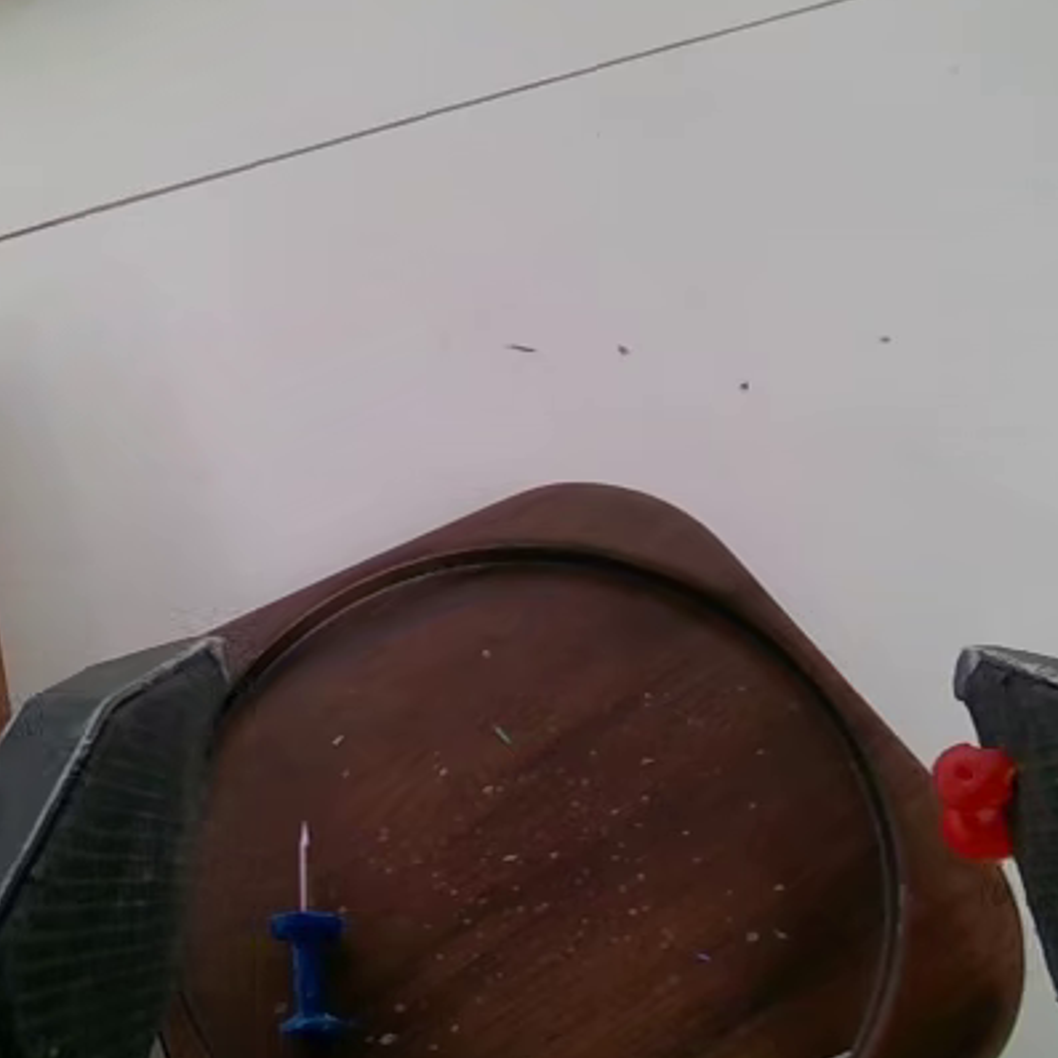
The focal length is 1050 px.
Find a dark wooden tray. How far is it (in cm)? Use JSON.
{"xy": [587, 515], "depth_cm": 15.8}
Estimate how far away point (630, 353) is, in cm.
19.5
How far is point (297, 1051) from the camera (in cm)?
11.6
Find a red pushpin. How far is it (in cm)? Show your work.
Pixel: (974, 803)
Endpoints: (968, 858), (975, 747)
Size in pixels = √((975 - 968)² + (858 - 747)²) = 111 px
Real size ≈ 1.1 cm
Depth = focal length × real size / size in pixels = 1050 × 1.1 / 111 = 10.4 cm
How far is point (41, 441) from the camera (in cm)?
19.2
